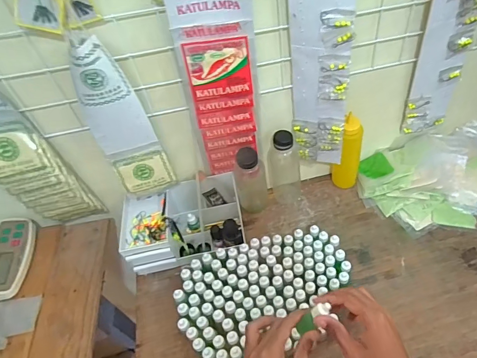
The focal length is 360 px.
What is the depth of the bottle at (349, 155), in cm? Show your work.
Edge pixels: (353, 114), (341, 188)
Actual size ≈ 16.6 cm
Size in the image = sqrt((353 - 341)^2 + (188 - 114)^2) = 75 px
Distance = focal length * actual size / size in the image = 360 * 16.6 / 75 = 79.7 cm
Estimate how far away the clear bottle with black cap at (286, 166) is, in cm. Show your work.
Edge pixels: (281, 129), (287, 203)
Actual size ≈ 16.1 cm
Size in the image = sqrt((287 - 281)^2 + (203 - 129)^2) = 74 px
Distance = focal length * actual size / size in the image = 360 * 16.1 / 74 = 78.3 cm
